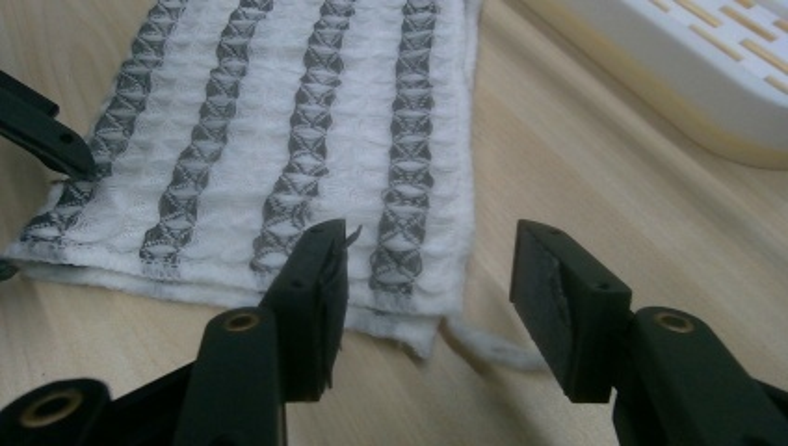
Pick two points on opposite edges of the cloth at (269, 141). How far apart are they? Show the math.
Actual size ≈ 13.6 cm
Edge pixels: (103, 108), (472, 182)
Apparent size = √((472 − 103)² + (182 − 108)²) = 376 px
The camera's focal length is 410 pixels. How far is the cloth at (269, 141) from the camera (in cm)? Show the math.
Depth = focal length × actual size / apparent size = 410 × 13.6 / 376 = 14.8 cm
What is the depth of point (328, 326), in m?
0.074
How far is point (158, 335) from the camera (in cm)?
11.9
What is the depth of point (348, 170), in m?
0.132
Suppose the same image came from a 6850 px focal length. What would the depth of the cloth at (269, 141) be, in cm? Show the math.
Depth = focal length × actual size / apparent size = 6850 × 13.6 / 376 = 247.8 cm
